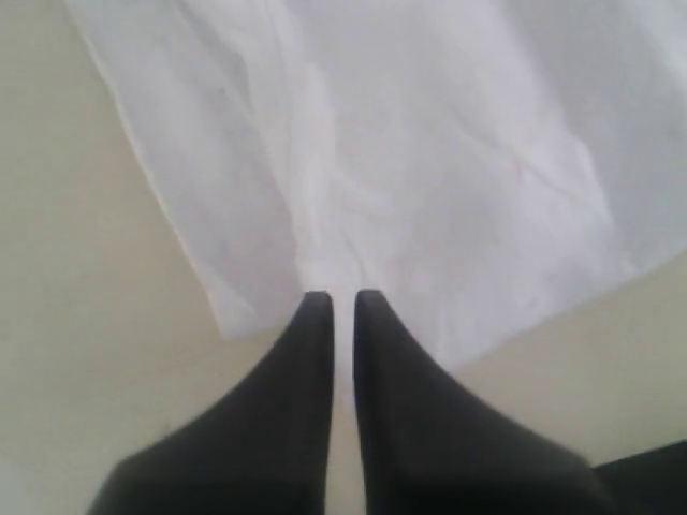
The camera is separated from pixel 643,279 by 221 mm.
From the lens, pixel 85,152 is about 189 mm away.
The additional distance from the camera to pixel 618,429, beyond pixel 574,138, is 34 mm.
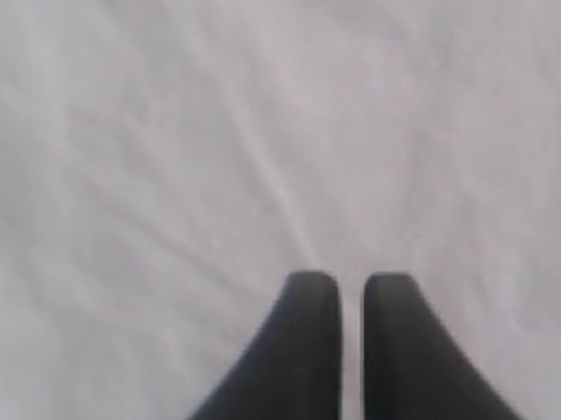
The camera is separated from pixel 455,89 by 213 mm.
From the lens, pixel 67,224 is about 202 mm away.
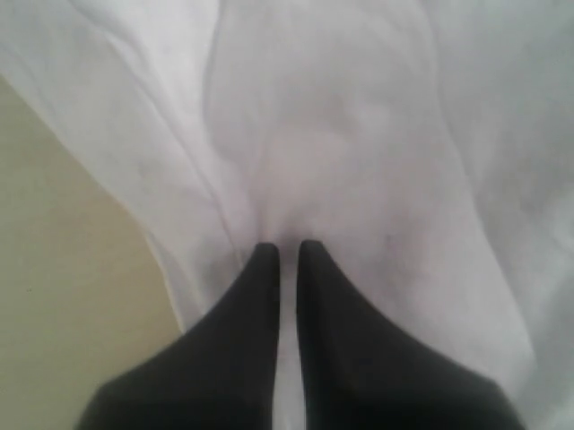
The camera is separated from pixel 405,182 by 155 mm.
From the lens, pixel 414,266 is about 160 mm away.
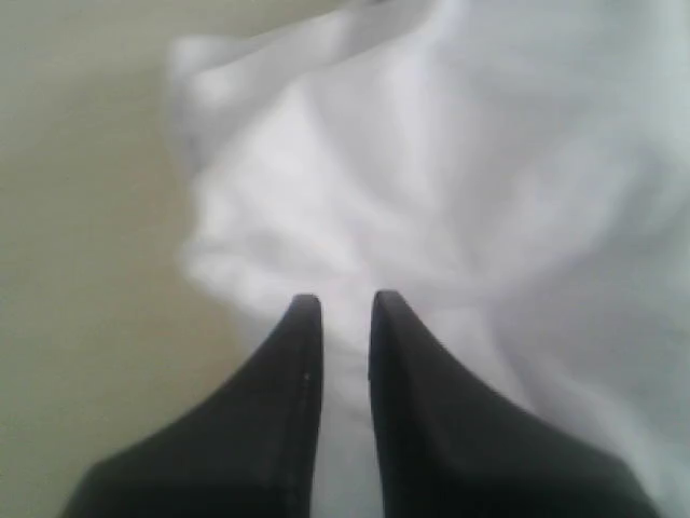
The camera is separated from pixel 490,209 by 276 mm.
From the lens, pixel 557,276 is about 276 mm away.
